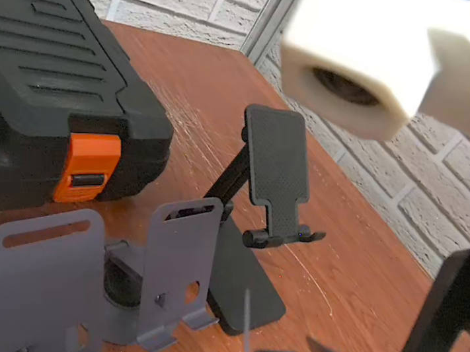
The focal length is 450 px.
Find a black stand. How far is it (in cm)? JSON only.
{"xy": [271, 163], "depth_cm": 32.6}
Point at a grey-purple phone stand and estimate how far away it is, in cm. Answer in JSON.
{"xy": [33, 295], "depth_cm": 19.8}
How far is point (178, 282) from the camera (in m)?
0.28
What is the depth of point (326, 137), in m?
0.74
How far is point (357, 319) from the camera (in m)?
0.46
